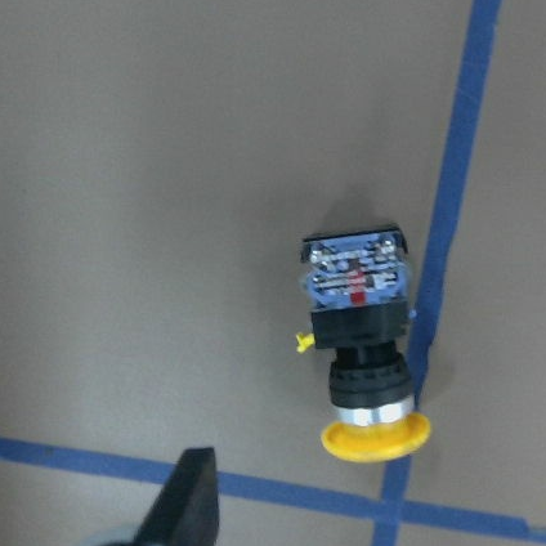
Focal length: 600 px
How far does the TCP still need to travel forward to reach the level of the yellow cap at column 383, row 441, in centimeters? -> 3.7 cm
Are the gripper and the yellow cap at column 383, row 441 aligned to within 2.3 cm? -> yes
